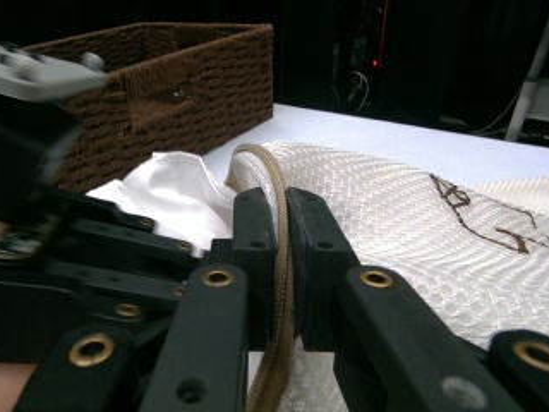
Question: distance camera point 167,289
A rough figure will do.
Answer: 13 cm.

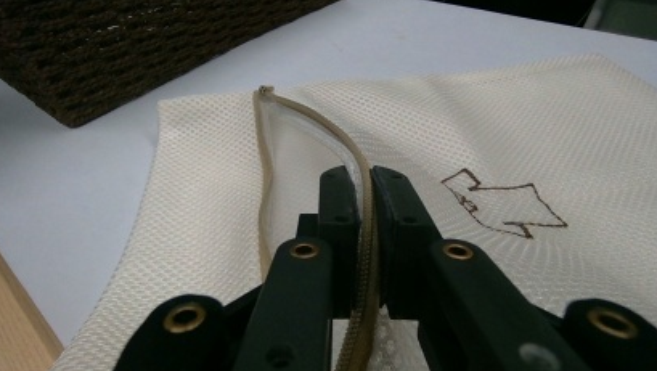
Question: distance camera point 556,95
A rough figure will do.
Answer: 27 cm.

